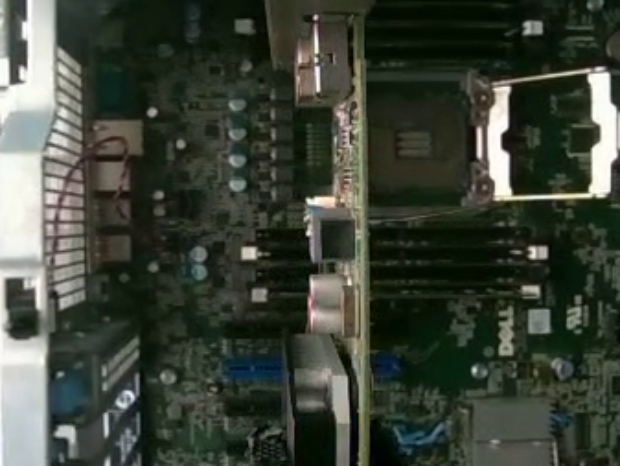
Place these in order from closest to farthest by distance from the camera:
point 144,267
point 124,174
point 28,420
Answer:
point 28,420 < point 124,174 < point 144,267

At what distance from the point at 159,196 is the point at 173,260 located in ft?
0.117

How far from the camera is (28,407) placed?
0.227 m

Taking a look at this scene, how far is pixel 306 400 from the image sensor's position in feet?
0.444

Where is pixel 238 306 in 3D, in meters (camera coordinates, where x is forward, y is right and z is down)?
(0.380, -0.038, 0.039)

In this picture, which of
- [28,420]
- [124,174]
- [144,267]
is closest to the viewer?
[28,420]

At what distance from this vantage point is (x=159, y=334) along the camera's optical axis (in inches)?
14.93

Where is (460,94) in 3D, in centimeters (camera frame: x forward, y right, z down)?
(38.4, 7.9, -7.2)

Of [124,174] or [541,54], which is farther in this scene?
[541,54]

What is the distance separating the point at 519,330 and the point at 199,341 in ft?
0.560

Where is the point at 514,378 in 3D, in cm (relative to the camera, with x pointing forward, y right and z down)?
(39.0, 10.9, 7.8)

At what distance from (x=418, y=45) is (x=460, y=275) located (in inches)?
4.84

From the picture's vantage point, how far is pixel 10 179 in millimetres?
226

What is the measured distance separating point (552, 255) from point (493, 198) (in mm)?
48

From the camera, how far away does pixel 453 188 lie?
1.260 ft

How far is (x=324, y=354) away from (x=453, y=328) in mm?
252

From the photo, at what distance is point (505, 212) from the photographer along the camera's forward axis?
1.270ft

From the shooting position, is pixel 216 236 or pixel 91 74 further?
pixel 216 236

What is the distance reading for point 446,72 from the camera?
1.262 ft

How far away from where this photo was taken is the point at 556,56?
388 millimetres

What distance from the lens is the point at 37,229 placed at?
0.745 feet

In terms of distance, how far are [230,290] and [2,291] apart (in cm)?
16.3
